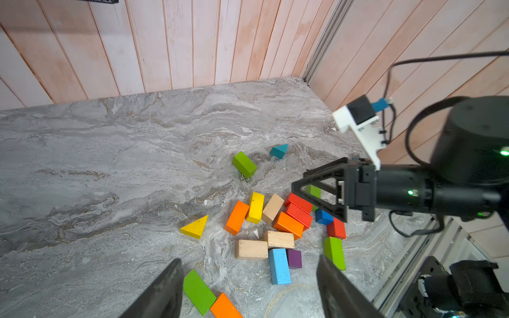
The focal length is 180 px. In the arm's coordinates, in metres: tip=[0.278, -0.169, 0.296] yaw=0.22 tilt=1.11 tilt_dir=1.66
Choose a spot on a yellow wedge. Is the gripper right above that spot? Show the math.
Yellow wedge: at (195, 227)
Where the gripper would land: (211, 288)
Error right in the picture ≈ -0.042 m
Error up in the picture ≈ 0.091 m
Picture right, in the arm's axes = (cos(yaw), sin(yaw)) = (cos(0.22), sin(0.22)) = (0.976, 0.218)
Picture up, in the arm's axes = (-sin(yaw), cos(yaw)) = (-0.218, 0.976)
Move = error right * picture right + error up * picture up = -0.042 * (0.976, 0.218) + 0.091 * (-0.218, 0.976) = (-0.061, 0.080) m
Goal = tip + move = (0.278, -0.169) + (-0.061, 0.080) = (0.217, -0.089) m
Length of the move = sqrt((-0.061)^2 + 0.080^2) = 0.101 m
Lined up (within 0.02 m)? 0.101 >= 0.02, so no
